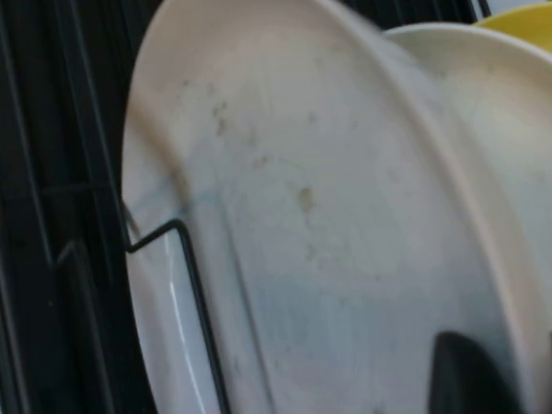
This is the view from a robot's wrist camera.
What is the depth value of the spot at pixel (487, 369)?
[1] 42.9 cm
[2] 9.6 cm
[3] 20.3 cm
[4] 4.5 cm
2
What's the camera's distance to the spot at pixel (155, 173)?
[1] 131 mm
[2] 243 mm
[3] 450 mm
2
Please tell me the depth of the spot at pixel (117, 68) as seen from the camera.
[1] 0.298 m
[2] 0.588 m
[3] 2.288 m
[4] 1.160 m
1
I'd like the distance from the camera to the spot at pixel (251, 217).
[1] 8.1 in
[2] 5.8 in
1
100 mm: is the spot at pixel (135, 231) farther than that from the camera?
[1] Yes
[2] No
1
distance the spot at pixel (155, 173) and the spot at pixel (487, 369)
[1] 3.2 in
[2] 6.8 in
2
